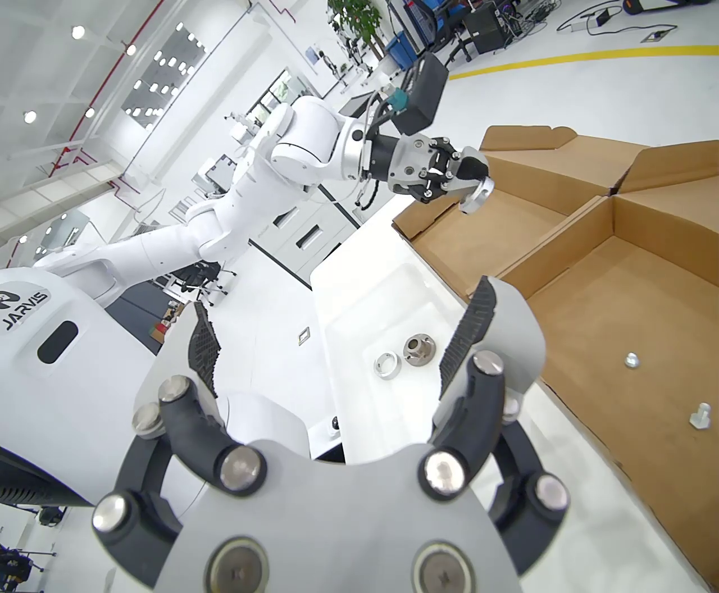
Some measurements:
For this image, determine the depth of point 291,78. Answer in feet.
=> 15.9
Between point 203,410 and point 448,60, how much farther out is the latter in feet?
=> 10.7
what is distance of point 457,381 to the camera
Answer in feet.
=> 0.3
